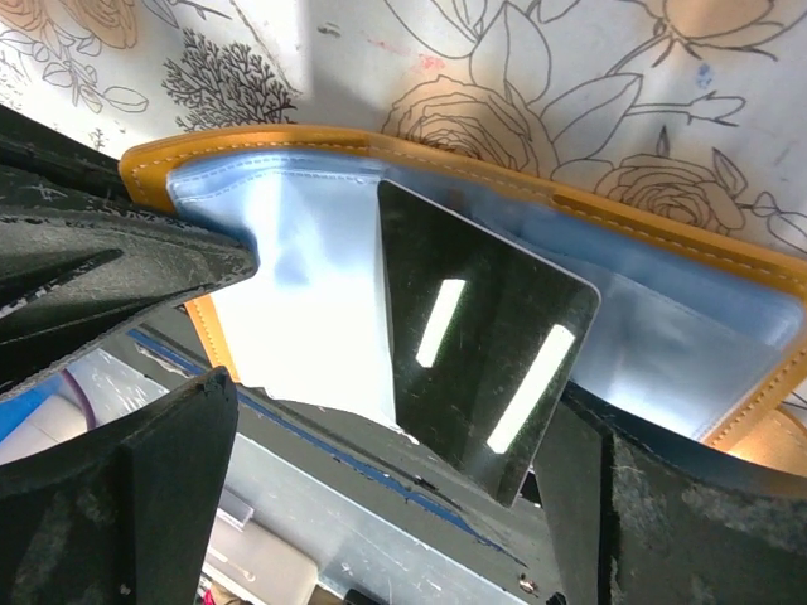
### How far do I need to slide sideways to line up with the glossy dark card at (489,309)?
Right: 0.9 inches

